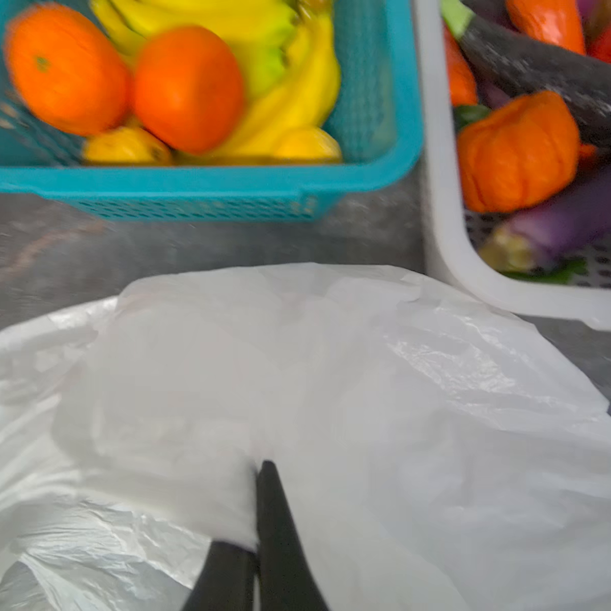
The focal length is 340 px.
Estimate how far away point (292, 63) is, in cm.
25.2
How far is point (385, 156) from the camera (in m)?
0.174
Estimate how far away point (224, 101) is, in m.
0.223
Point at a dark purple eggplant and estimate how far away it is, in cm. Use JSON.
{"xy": [545, 232], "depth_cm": 21.9}
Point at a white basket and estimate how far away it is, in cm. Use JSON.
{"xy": [603, 298], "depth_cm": 15.1}
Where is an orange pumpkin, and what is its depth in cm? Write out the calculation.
Pixel: (518, 149)
Endpoints: (507, 104), (530, 206)
Span in pixels = sqrt((530 - 507)^2 + (206 - 104)^2) = 105 px
Physical span ≈ 7.0 cm
Distance = focal length * physical span / span in pixels = 340 * 7.0 / 105 = 22.7 cm
